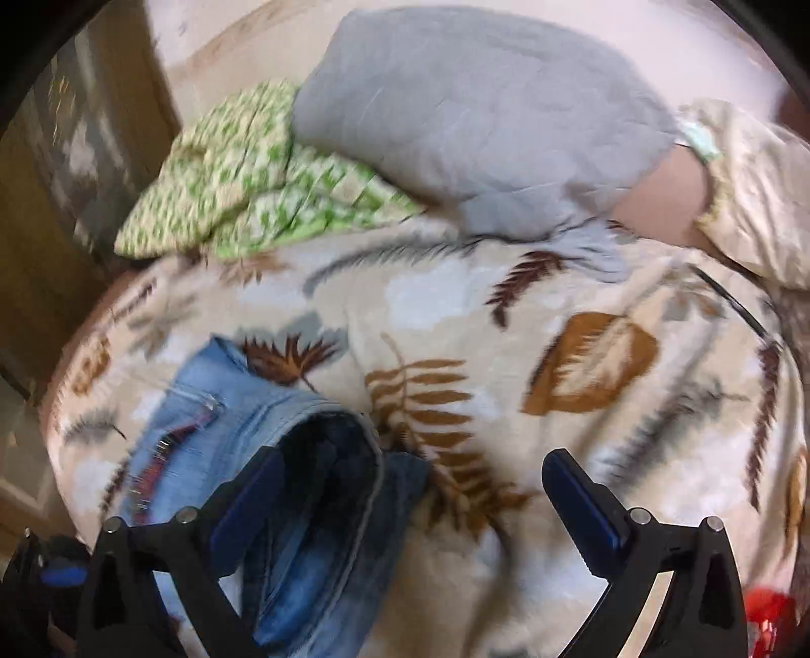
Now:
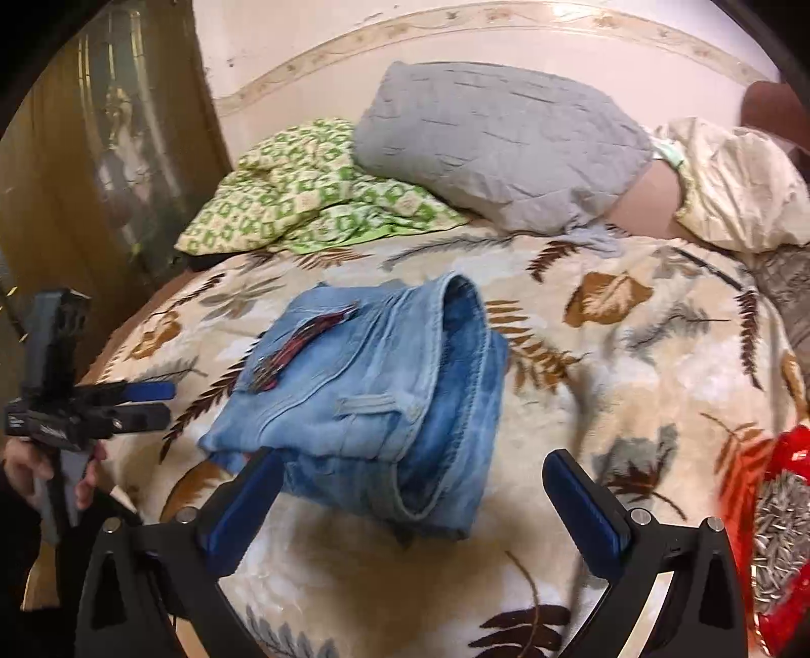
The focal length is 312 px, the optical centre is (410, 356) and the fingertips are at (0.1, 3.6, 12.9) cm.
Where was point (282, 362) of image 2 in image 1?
[145, 490]
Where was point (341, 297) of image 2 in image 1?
[213, 387]
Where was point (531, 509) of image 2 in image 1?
out of view
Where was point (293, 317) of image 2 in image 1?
[171, 405]
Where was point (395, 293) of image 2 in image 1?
[254, 403]
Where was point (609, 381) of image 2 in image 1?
[539, 587]
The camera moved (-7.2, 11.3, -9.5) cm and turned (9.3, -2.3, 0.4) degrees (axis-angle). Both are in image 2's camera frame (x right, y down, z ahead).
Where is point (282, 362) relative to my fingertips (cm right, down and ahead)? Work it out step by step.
Match in image 1: (145, 490)
Lens distortion: too large to triangulate
Depth ≈ 22.4 cm
Right of the camera ≈ -9.8 cm
Down from the camera ≈ 0.4 cm
Offset = (right, down, depth) - fingertips = (-9.8, 0.4, 22.4) - (0.1, 3.6, 12.9) = (-9.9, -3.2, 9.5) cm
Is that point where the fingertips would close? no
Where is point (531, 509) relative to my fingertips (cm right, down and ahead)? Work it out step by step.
Match in image 1: out of view, so can't triangulate
Depth ≈ 17.9 cm
Right of the camera ≈ 8.1 cm
Down from the camera ≈ 10.2 cm
Offset = (right, down, depth) - fingertips = (8.1, 10.2, 17.9) - (0.1, 3.6, 12.9) = (8.0, 6.6, 5.0) cm
Is that point where the fingertips would close? no
